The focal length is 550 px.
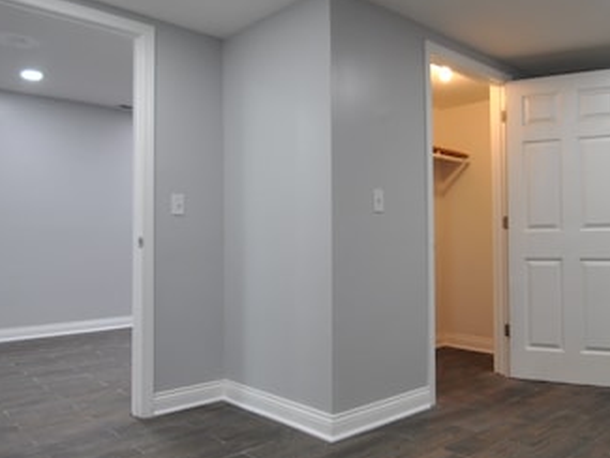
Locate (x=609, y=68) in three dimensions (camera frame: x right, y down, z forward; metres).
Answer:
(2.19, -1.16, 3.66)

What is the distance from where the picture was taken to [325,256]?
110 inches

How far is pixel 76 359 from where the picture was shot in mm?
4909

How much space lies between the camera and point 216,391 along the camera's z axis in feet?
11.7

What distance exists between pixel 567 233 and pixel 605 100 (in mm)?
938

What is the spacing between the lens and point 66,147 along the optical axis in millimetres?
6189

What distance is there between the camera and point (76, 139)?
624cm

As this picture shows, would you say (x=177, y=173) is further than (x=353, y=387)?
Yes

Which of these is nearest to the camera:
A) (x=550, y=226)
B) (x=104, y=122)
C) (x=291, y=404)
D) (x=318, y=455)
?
(x=318, y=455)

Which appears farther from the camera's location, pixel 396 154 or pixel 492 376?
pixel 492 376

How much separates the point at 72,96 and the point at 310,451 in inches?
184

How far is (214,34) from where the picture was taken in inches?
141

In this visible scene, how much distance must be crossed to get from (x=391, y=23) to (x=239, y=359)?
85.4 inches

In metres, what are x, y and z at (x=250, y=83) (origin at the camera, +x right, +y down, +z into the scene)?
(-0.30, -0.87, 3.40)

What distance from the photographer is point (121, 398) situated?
3.68 meters

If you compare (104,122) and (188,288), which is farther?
(104,122)

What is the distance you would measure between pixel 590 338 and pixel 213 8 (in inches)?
123

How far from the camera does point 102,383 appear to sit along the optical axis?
408 cm

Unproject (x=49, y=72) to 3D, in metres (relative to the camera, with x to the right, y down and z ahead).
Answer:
(-2.07, -1.31, 5.05)

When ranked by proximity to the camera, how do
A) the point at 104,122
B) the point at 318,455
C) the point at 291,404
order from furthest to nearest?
the point at 104,122 > the point at 291,404 > the point at 318,455

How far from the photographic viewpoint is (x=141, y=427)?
3.13 meters

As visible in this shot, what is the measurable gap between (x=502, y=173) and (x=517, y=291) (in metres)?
0.88

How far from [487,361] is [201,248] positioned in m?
2.45
